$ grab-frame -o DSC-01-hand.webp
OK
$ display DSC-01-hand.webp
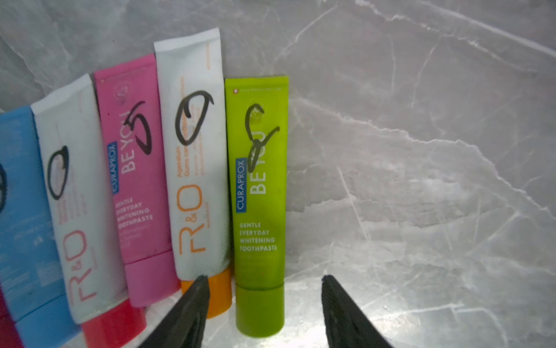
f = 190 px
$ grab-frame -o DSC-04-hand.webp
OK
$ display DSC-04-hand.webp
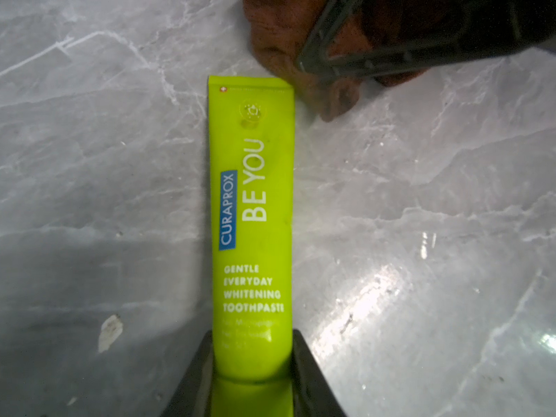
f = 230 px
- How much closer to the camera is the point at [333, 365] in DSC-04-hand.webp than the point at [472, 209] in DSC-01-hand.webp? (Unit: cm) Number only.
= 3.5
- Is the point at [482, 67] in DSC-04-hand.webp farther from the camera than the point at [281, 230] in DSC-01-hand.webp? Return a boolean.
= True
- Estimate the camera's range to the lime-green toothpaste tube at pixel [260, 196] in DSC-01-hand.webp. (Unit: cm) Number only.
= 11.1
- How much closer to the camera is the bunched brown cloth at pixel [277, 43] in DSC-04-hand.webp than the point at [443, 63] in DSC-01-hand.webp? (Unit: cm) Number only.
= 3.4
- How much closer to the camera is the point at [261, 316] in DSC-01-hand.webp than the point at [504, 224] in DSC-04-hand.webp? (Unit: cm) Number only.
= 2.3
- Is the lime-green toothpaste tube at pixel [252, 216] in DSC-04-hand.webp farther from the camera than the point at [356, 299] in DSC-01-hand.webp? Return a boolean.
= False
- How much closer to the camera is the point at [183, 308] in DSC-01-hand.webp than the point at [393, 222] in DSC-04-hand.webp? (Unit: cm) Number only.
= 5.1
